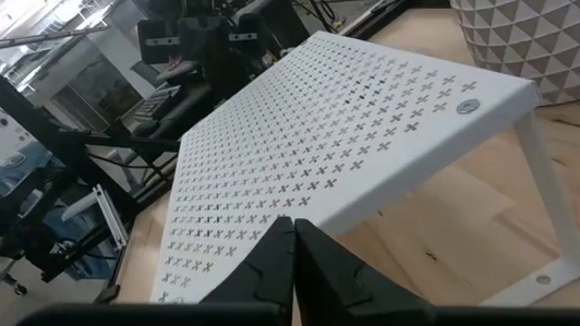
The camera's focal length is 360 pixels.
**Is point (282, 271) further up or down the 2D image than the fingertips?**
Down

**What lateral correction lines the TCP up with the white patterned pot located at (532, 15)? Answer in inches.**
7.7 in right

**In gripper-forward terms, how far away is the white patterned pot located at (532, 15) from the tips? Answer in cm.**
Around 19.5 cm

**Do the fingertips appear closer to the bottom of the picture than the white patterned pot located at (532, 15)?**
Yes

